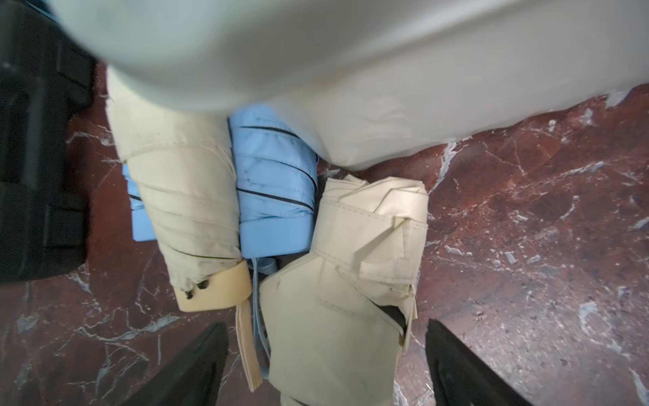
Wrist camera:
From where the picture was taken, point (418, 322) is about 146 mm away.
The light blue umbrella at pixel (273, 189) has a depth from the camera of 148 mm.
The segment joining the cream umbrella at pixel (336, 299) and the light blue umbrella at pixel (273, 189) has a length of 73 mm.
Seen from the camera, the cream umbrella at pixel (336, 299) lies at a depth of 117 mm.
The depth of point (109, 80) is 137 mm.
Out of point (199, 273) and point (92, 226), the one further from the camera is point (92, 226).
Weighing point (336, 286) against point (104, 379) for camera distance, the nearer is point (336, 286).
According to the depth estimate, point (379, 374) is 111 mm from the camera.
